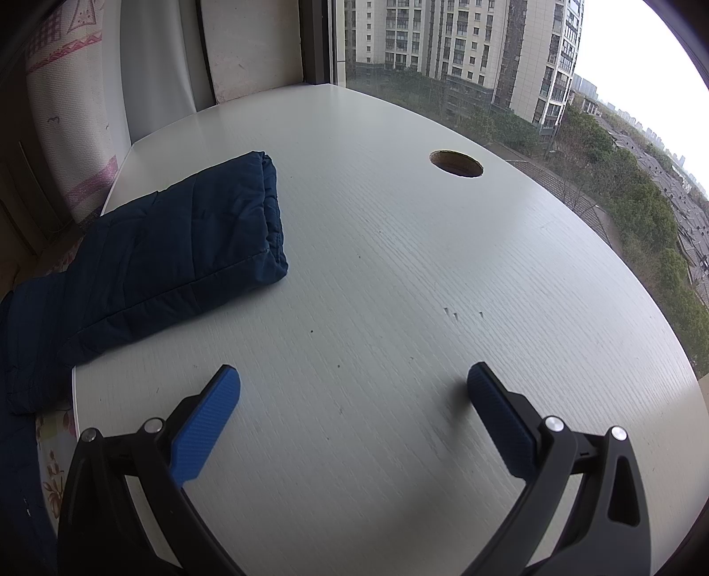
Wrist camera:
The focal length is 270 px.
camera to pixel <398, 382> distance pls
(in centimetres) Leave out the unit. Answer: 11.4
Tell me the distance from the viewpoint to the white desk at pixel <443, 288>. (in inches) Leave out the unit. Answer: 5.6
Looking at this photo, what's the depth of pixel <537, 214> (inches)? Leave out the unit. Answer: 7.3
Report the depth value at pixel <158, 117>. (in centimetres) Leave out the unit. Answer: 37.6
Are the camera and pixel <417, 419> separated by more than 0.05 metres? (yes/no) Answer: Yes.
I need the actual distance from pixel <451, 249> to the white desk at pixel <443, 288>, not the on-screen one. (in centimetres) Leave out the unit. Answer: 3.2
